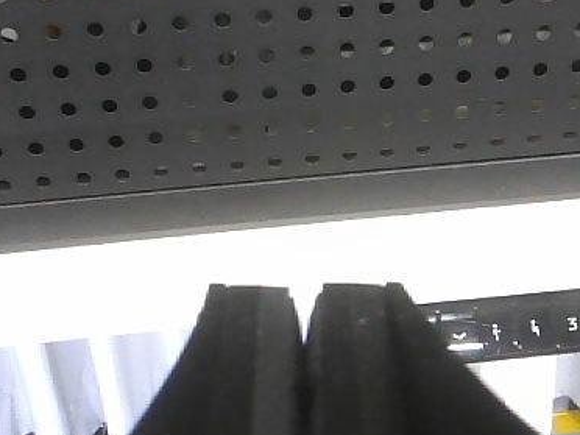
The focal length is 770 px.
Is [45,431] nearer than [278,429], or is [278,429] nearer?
[278,429]

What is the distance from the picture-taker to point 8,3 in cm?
28.9

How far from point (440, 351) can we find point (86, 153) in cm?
25.4

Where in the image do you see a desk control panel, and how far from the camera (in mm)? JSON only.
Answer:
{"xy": [541, 328], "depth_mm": 340}

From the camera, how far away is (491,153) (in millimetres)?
336

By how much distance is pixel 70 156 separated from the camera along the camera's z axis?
0.323m

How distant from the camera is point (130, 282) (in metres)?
0.334

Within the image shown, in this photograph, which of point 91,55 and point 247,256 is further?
point 247,256

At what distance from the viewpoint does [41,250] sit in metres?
0.346

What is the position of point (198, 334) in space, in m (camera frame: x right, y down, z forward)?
(-0.011, 0.015, 0.100)

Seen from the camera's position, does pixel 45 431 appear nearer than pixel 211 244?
No

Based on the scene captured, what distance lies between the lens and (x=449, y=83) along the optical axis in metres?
0.316

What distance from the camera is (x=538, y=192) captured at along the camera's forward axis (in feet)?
1.143

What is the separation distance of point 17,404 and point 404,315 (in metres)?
1.320

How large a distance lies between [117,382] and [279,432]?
1194 millimetres

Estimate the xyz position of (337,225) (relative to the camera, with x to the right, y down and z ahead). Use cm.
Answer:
(2.1, 0.4, 34.7)

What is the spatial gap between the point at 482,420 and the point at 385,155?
0.854ft

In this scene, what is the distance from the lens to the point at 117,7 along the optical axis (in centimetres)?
29.2
